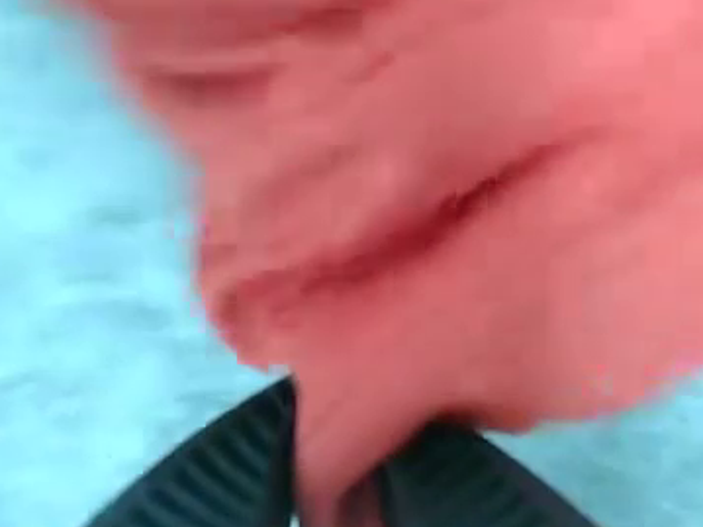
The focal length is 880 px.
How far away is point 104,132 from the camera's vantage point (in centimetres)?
19.8

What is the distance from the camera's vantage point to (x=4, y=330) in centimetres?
21.4

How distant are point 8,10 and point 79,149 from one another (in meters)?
0.032

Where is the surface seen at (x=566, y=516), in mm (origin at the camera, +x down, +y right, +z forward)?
(28, 24, 99)

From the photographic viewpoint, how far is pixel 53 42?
0.633 feet

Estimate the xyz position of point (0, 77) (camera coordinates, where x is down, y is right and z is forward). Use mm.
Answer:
(-41, -77, 197)

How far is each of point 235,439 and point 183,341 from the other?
0.099 m

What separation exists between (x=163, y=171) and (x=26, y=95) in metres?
0.034

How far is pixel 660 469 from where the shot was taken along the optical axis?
20.4 cm

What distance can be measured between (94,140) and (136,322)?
0.043 m

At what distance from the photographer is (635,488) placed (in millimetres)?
206

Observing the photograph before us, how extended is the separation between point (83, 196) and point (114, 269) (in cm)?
1.8

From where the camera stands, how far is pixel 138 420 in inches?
8.53

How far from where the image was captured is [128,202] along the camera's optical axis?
0.202 meters

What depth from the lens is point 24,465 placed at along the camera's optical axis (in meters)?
0.224

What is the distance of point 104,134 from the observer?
0.649ft

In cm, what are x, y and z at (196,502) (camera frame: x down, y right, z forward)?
(2.7, -1.8, 10.3)

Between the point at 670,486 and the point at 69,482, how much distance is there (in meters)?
0.145
